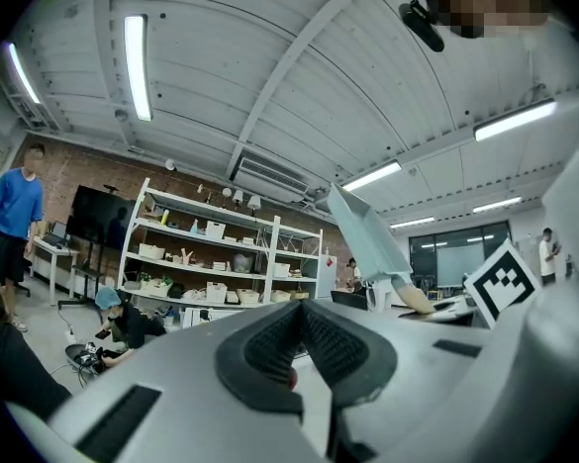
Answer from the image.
1. Quick one: depth of the surface at (254, 295)?
6.8 ft
2. Determine whether the surface at (366, 212) is located at a distance greater than 0.51 ft from the camera.
Yes
3. The surface at (288, 195) or the surface at (193, 273): which one is nearer the camera?
The surface at (193, 273)
